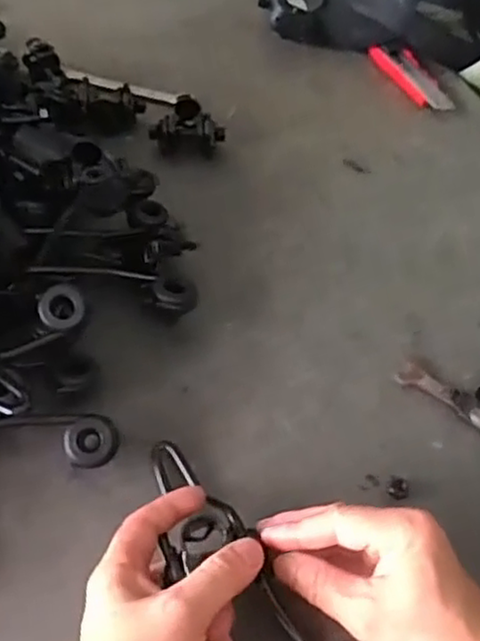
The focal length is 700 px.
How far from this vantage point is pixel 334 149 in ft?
2.288

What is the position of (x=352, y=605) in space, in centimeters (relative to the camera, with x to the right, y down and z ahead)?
(5.7, 14.6, 34.6)

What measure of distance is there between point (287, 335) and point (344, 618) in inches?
9.64

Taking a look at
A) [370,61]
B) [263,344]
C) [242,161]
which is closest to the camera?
[263,344]

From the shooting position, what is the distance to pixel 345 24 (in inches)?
31.00

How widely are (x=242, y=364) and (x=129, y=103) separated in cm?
31.5

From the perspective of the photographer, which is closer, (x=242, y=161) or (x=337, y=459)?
(x=337, y=459)

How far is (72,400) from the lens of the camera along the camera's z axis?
1.658 ft

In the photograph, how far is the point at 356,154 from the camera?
2.270 feet

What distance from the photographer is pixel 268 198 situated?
648 mm

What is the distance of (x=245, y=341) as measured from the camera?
54.2 cm

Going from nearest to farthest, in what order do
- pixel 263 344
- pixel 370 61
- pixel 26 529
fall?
pixel 26 529 → pixel 263 344 → pixel 370 61

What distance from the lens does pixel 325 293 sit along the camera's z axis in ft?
1.892

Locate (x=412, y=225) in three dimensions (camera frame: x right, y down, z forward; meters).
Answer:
(0.155, -0.085, 0.624)

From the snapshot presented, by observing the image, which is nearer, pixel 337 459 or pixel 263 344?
pixel 337 459

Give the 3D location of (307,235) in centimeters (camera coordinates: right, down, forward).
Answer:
(6.0, -7.4, 61.6)

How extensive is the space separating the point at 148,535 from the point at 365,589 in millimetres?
125

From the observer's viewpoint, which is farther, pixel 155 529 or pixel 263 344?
pixel 263 344

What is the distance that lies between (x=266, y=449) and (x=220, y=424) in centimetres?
3.8

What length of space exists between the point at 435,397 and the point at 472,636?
208mm

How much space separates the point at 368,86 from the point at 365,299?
303 millimetres

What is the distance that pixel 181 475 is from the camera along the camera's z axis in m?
0.462

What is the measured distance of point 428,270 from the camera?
23.34 inches
